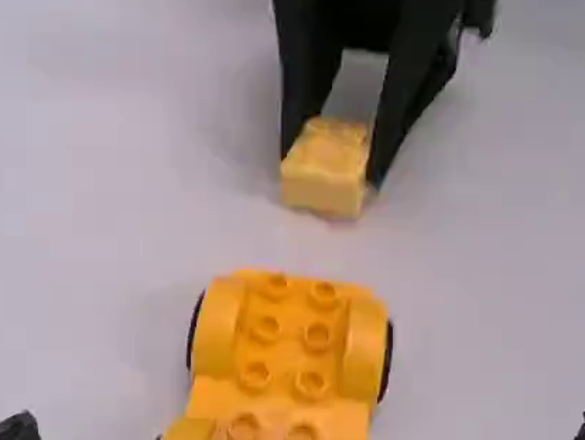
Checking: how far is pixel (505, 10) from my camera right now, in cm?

36.9 centimetres

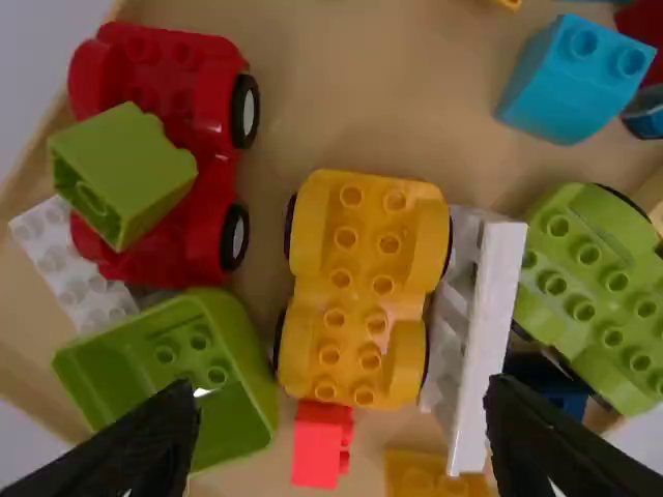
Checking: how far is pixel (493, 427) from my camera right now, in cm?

9.1 centimetres

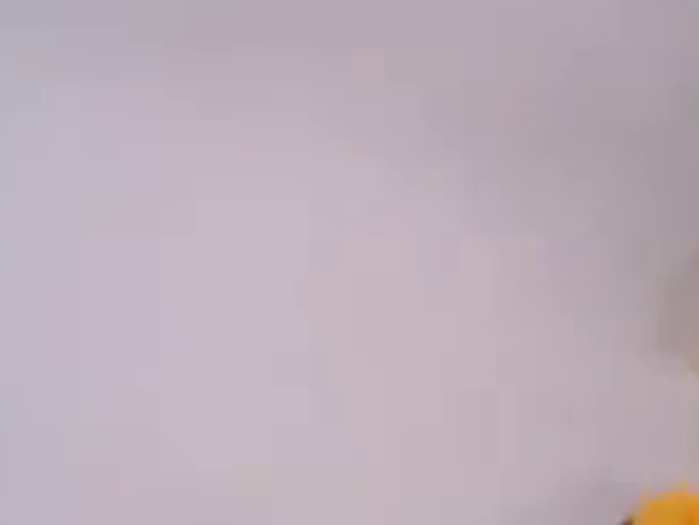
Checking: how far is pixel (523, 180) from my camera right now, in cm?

32.8 centimetres

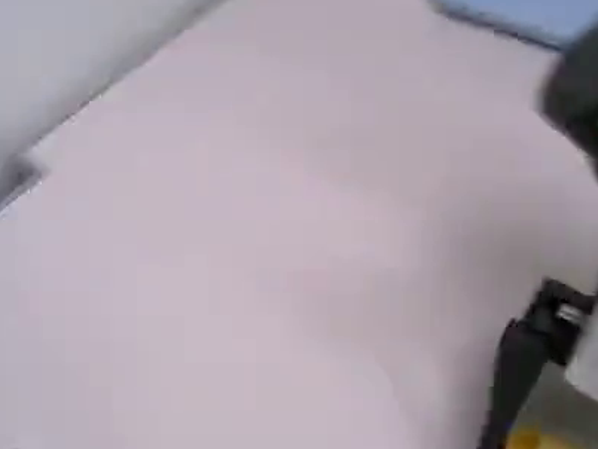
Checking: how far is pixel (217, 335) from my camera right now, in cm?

33.5 centimetres

